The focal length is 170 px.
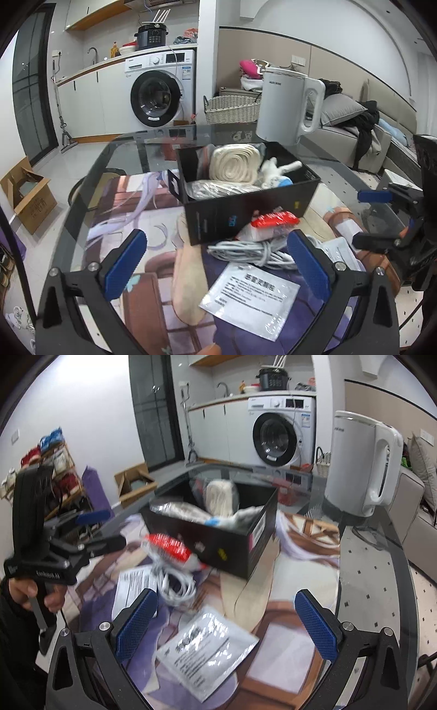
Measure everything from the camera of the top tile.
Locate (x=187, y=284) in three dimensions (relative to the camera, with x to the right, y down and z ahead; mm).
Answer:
(-32, 110, 154)

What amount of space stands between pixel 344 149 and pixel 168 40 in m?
1.814

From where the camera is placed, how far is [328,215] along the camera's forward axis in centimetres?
23.8

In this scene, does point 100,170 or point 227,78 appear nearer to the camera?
point 100,170

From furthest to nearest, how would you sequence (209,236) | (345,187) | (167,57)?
(167,57) → (345,187) → (209,236)

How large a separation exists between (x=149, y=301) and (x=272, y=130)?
489 millimetres

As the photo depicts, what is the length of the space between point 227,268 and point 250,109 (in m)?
1.099

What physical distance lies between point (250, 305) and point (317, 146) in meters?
0.541

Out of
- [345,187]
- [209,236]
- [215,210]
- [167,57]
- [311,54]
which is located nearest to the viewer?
[215,210]

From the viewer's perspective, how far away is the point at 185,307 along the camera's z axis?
0.433 ft

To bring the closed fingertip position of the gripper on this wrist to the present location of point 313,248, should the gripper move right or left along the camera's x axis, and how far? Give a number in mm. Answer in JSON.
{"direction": "right", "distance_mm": 56}

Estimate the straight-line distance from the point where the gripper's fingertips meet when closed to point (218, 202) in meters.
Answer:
0.032

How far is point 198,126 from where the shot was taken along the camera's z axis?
58.2 centimetres

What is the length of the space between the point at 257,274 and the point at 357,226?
0.685 feet

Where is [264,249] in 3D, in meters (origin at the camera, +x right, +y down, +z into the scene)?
(0.049, 0.071, 0.161)

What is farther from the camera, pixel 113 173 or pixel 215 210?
pixel 113 173

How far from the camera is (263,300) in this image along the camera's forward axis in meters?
0.136

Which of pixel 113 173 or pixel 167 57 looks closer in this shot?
pixel 113 173

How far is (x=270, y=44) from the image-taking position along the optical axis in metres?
1.279

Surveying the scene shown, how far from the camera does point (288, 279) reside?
15.7 centimetres

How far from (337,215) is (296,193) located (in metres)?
0.132

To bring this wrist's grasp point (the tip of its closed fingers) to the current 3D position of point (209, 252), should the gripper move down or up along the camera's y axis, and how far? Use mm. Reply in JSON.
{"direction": "down", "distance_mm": 39}

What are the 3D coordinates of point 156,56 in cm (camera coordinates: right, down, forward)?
(-48.4, -99.1, 98.8)

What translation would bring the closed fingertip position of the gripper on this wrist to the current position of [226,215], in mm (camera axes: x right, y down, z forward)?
(9, 0, 42)

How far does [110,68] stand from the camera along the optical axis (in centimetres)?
106.8

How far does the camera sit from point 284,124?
1.434 ft

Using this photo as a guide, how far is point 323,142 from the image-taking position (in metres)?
1.119
